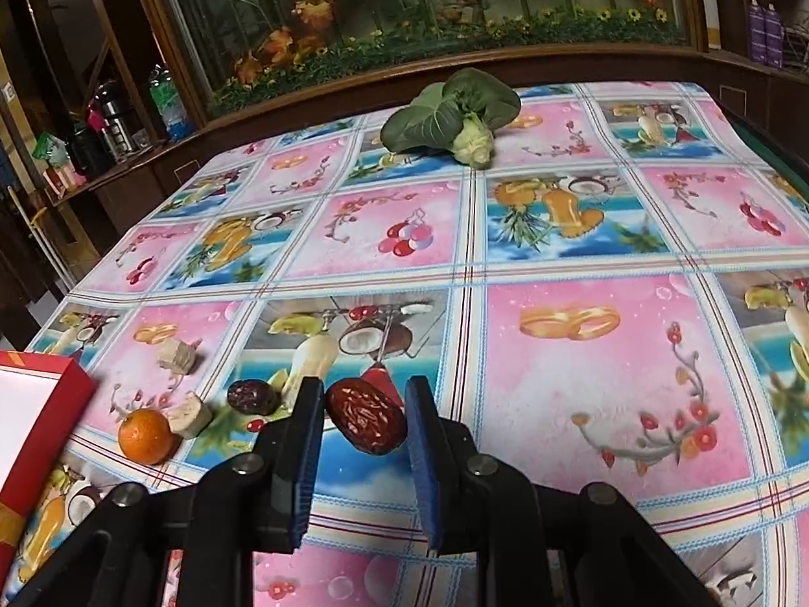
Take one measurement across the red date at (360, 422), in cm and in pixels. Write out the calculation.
Actual size ≈ 1.8 cm
Edges: (350, 443), (379, 389)
Size in pixels = sqrt((379 - 350)^2 + (443 - 389)^2) = 61 px
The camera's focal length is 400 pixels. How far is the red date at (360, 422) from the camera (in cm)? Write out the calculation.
Distance = focal length * actual size / size in pixels = 400 * 1.8 / 61 = 11.8 cm
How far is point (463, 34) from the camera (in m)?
1.016
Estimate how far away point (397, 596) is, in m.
0.110
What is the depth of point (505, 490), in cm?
6.9
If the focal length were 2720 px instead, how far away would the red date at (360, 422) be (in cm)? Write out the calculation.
Distance = focal length * actual size / size in pixels = 2720 * 1.8 / 61 = 80.3 cm
